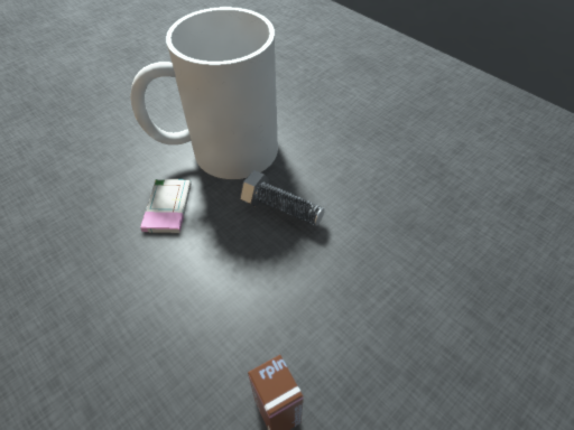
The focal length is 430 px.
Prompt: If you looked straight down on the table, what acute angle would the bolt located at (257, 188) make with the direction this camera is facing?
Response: 60 deg.

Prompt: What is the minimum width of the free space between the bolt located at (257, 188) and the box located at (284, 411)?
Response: 5 inches.

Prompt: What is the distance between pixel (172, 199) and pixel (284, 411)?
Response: 8 inches.

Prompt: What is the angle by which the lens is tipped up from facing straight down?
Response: 38 deg.

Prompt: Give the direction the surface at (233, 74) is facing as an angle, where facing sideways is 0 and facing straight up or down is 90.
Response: 0 deg.

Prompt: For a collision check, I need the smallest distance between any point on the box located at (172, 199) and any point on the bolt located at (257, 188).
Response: 2 inches.

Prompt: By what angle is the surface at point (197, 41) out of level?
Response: 90 deg.

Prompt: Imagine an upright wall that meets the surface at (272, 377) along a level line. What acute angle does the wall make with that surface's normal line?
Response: 0 deg.

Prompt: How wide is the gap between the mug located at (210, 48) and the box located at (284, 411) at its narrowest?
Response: 7 inches.

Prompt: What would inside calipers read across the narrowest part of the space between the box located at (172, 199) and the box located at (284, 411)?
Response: 5 inches.

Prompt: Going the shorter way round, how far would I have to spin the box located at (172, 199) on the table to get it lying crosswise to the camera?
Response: 88 deg.

